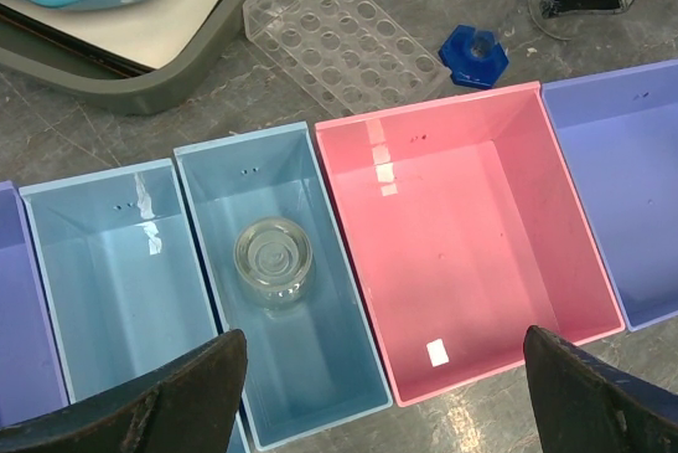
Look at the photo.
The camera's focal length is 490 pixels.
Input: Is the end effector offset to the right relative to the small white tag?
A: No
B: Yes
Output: A
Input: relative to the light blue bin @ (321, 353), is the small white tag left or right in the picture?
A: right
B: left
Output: A
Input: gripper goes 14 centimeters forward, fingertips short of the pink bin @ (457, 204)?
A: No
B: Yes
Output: B
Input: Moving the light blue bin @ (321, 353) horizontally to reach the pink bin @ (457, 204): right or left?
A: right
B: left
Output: A
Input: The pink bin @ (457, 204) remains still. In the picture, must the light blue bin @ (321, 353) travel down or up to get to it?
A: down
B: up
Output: B
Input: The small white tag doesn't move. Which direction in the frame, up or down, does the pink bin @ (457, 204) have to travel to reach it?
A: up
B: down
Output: B
